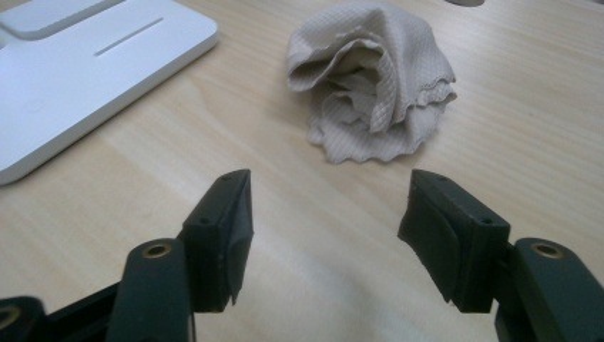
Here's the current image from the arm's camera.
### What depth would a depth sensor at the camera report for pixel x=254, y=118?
Roughly 7.5 in.

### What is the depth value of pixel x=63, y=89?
It's 7.0 in away.

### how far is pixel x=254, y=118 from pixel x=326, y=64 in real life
Roughly 2.1 in.

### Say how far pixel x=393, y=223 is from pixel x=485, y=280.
Approximately 3.3 in.

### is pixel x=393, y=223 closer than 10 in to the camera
Yes

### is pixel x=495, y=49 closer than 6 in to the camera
No

